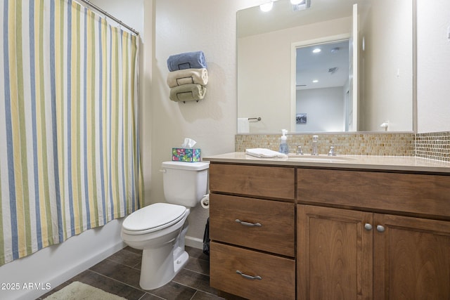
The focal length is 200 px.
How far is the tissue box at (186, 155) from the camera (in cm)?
164.7
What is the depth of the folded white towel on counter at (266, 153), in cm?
119.8
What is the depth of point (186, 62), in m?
1.618
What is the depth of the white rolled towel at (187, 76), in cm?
163.8
